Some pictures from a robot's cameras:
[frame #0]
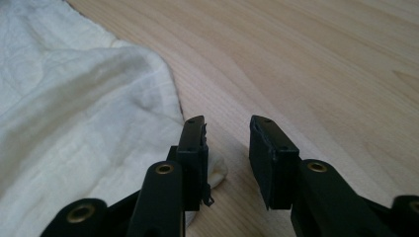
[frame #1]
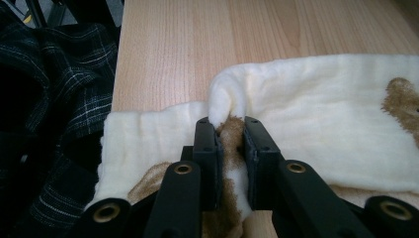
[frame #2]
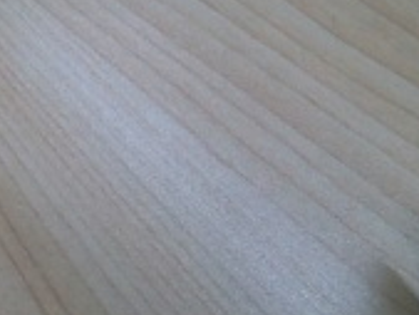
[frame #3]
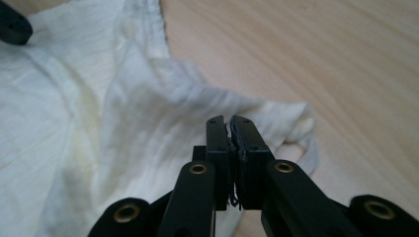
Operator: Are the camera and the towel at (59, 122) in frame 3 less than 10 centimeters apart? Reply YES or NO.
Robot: NO
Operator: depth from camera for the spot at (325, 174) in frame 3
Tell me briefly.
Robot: Depth: 13.7 centimeters.
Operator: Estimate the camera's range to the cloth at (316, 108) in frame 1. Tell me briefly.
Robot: 9.6 centimeters, roughly.
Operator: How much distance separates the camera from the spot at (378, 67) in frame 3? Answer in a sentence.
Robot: The spot at (378, 67) in frame 3 sits about 17.5 centimeters away.
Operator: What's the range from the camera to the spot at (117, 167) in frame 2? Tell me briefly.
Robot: Looks like 10.8 centimeters.
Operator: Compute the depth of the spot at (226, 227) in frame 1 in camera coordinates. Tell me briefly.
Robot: Estimated at 7.3 centimeters.
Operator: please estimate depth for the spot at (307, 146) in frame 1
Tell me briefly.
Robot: Close to 9.3 centimeters.
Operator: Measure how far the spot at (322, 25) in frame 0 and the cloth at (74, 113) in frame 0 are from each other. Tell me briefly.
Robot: Roughly 18.2 centimeters.
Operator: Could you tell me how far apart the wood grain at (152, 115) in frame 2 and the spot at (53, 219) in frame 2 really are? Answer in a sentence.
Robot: They're about 3.1 centimeters apart.
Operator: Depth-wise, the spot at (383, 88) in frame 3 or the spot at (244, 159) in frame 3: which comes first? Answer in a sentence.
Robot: It's the spot at (244, 159) in frame 3.
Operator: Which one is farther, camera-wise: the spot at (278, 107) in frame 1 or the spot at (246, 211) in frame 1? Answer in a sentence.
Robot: The spot at (278, 107) in frame 1 is deeper.
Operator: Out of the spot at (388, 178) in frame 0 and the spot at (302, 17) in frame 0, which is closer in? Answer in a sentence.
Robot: The spot at (388, 178) in frame 0 is the nearer one.
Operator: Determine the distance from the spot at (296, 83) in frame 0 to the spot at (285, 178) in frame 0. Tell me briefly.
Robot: Estimated: 8.3 centimeters.
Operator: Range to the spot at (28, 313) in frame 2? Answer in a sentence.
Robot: It's about 9.1 centimeters away.
